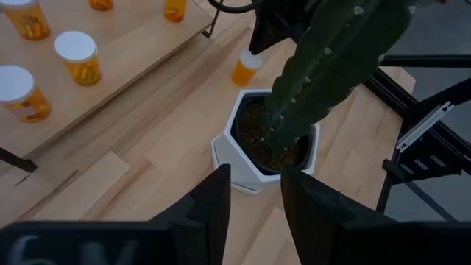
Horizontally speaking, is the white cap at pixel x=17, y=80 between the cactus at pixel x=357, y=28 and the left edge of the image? yes
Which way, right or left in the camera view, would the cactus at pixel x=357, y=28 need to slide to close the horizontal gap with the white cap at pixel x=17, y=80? left
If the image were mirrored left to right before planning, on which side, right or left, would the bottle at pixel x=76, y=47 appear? right
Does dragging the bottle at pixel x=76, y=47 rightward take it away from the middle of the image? no
